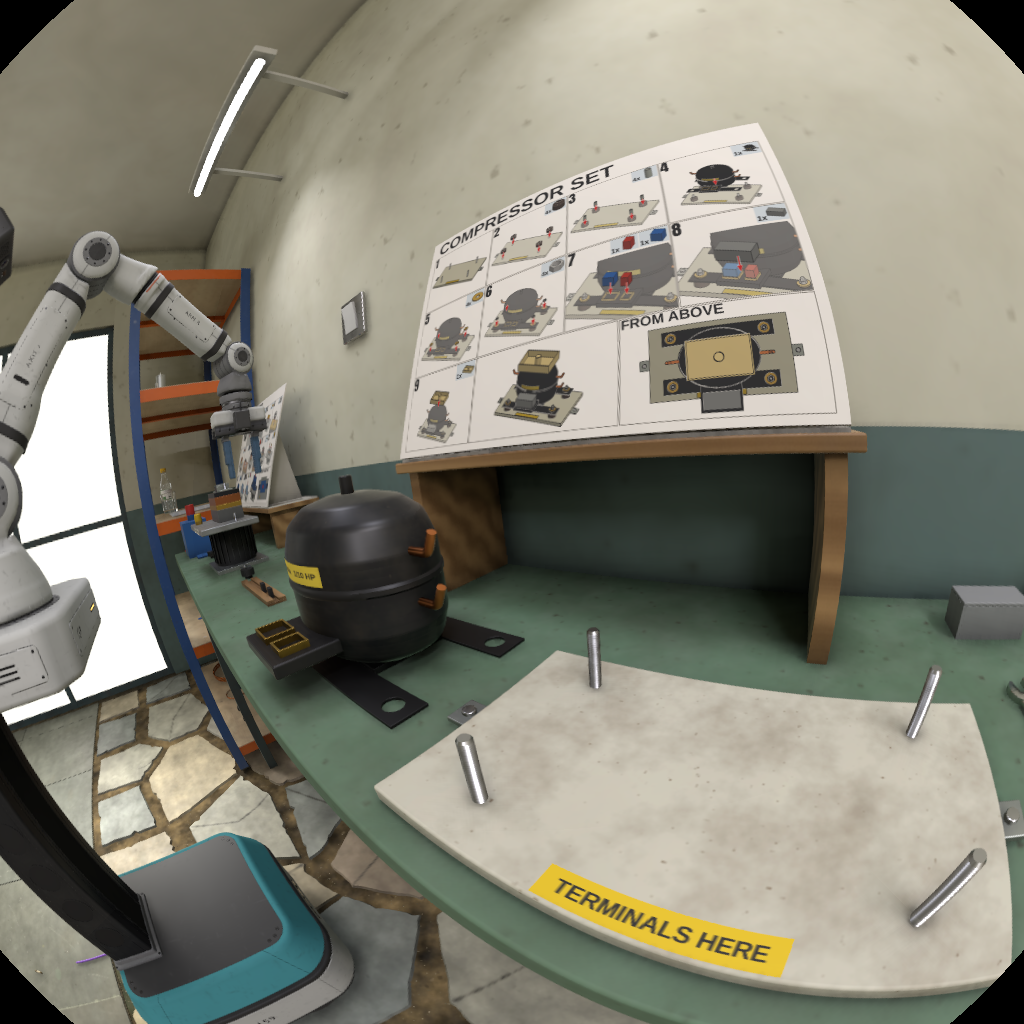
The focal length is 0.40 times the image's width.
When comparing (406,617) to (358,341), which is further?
(358,341)

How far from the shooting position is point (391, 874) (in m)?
0.72

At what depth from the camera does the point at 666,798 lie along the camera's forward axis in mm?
141

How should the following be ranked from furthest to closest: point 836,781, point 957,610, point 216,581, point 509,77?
point 216,581
point 509,77
point 957,610
point 836,781

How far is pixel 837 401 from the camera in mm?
181

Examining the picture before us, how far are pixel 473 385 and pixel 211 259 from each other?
2.50 meters

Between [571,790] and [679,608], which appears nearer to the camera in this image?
[571,790]

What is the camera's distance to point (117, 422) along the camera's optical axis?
146.1cm

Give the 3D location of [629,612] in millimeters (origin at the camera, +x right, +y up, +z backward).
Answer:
(110, -94, -363)

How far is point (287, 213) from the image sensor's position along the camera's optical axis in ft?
2.78

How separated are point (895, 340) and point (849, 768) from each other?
34.3 cm

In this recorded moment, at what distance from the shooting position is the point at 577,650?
311 mm

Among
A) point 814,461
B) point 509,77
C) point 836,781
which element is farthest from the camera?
point 509,77

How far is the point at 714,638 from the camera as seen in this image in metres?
0.29

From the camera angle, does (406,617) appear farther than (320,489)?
No

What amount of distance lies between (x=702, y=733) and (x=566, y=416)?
23.8 cm

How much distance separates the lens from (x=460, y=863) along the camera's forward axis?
13.0 centimetres

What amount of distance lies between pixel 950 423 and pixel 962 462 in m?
0.04

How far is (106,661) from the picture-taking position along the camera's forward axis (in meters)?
1.39

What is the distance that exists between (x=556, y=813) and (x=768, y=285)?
0.33 metres

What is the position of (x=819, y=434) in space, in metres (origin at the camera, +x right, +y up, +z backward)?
(0.181, 0.046, -0.189)

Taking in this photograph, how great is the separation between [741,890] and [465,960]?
0.93 meters

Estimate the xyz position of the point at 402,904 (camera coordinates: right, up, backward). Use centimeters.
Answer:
(-26.8, -96.2, -63.7)
